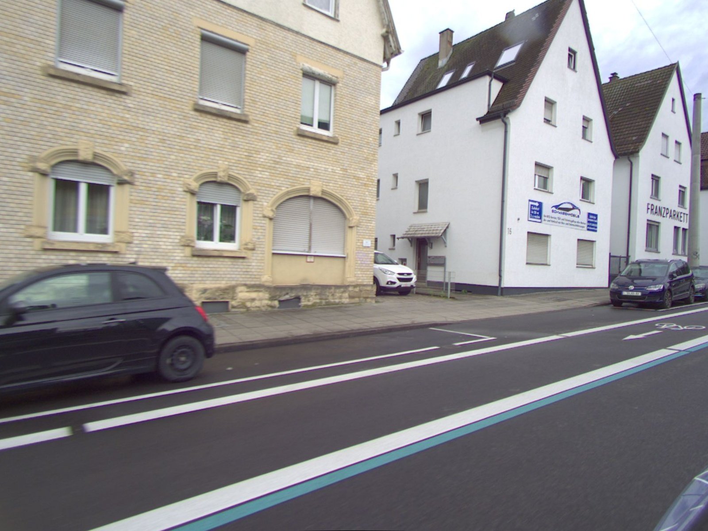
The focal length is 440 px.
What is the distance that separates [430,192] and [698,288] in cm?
1150

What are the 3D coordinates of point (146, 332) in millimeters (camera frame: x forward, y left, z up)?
(5383, 2530, -784)

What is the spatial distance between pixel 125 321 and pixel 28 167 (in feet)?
17.8

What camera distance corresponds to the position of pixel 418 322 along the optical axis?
1064 centimetres

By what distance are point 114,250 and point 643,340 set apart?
1090cm

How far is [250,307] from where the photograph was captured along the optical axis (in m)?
11.2

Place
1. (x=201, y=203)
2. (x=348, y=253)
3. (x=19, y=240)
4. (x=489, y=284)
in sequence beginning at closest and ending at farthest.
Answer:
(x=19, y=240) → (x=201, y=203) → (x=348, y=253) → (x=489, y=284)

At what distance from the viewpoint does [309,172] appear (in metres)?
12.2

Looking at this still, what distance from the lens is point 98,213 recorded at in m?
9.71

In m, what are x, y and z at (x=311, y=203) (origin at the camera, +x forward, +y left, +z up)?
(12.49, 1.21, 1.70)

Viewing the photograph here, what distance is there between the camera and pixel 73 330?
15.8 ft

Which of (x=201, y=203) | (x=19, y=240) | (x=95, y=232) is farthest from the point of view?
(x=201, y=203)

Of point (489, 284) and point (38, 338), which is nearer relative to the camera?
point (38, 338)

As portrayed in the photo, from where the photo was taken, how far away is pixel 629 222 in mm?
26039

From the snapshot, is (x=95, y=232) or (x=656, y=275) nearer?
(x=95, y=232)

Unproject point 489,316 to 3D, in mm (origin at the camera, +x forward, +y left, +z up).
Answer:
(12442, -3833, -1395)

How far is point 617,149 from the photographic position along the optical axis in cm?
2328

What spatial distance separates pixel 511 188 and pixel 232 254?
11899 mm

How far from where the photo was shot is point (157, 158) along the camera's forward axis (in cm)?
988

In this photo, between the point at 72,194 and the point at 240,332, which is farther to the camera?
the point at 72,194

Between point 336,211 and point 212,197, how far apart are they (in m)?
3.70

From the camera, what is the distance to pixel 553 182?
1980cm

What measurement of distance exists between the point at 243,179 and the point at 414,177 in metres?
12.5
